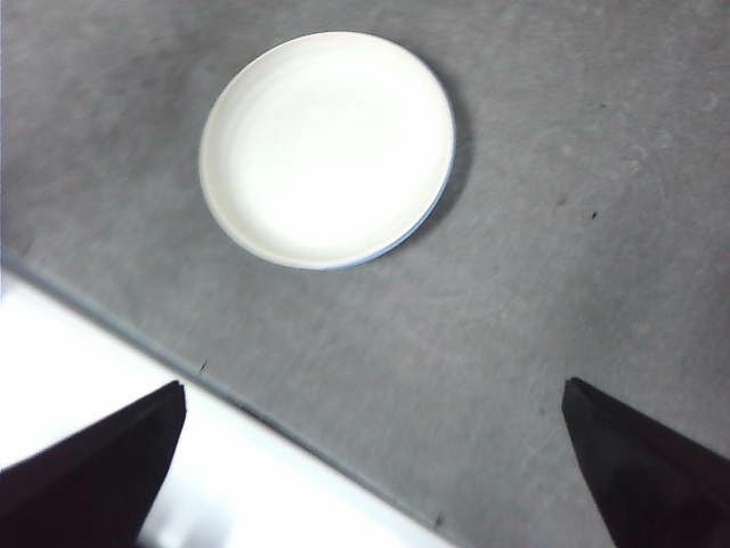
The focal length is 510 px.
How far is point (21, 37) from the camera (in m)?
0.541
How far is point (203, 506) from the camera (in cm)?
40.1
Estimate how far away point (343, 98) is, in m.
0.434
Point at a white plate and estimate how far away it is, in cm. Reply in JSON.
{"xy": [327, 143], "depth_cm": 43.1}
